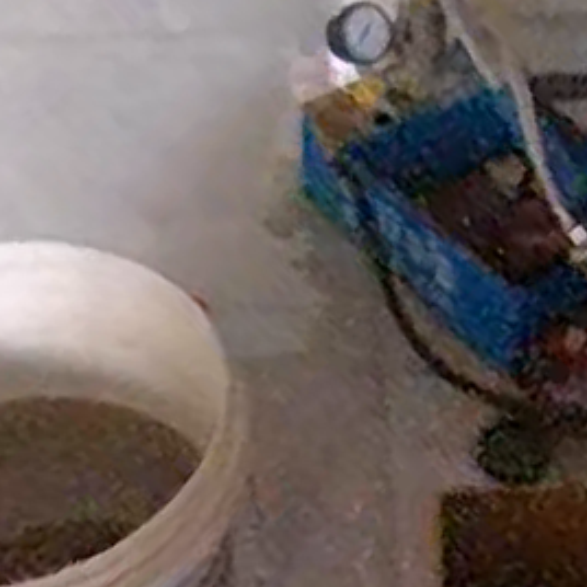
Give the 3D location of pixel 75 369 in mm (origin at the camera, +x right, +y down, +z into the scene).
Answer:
(-139, 48, 916)

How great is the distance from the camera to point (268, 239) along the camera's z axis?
119.2cm

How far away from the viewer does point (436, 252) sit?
1130 mm

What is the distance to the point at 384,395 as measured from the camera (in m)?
1.08

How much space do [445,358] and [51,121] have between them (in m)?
0.51

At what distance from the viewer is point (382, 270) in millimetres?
1143

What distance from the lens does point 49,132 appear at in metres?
1.38

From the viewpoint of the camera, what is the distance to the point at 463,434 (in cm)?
105.9

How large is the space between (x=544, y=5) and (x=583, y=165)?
1.528 feet

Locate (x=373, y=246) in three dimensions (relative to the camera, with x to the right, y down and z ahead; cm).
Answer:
(6.5, -3.8, 115.1)

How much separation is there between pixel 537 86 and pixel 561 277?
157mm

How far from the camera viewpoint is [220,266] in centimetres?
119.0

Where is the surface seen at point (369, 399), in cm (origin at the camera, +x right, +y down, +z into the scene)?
(5.8, 8.1, 107.8)

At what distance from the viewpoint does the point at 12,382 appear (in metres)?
0.91

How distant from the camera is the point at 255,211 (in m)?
1.22

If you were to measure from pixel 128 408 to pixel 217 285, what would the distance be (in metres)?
0.25
